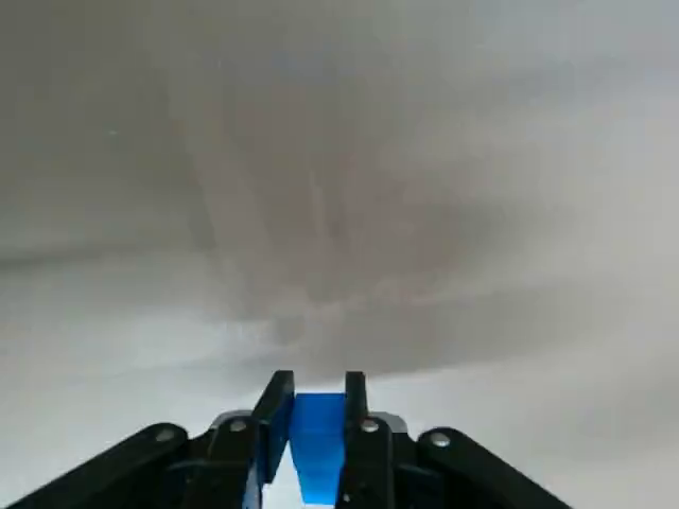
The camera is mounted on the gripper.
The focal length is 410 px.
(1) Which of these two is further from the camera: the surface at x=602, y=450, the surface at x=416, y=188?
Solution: the surface at x=602, y=450
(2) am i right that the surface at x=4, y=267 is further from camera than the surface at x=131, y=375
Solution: nope
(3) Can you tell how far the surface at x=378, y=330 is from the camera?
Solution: approximately 7.7 inches
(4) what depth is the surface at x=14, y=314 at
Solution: approximately 7.0 inches
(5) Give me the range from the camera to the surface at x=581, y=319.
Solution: approximately 8.0 inches
